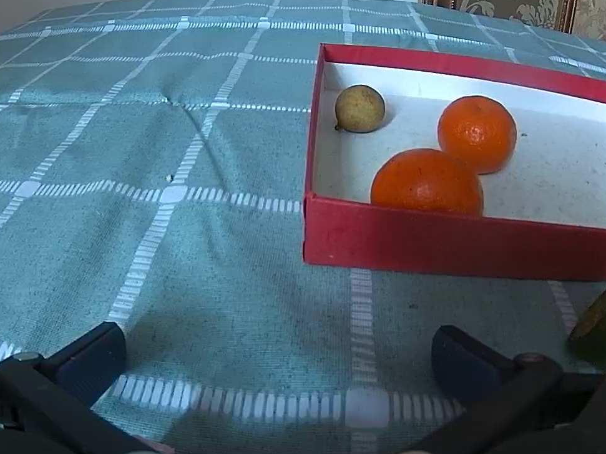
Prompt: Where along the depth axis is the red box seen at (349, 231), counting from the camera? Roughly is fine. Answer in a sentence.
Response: Judging by eye, the red box seen at (349, 231) is 7 inches from the camera.

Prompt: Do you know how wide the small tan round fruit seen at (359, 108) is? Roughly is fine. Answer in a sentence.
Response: The real width of the small tan round fruit seen at (359, 108) is roughly 1 inch.

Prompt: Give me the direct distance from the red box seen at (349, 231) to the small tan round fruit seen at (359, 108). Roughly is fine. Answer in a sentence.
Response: The red box seen at (349, 231) and the small tan round fruit seen at (359, 108) are 4 inches apart.

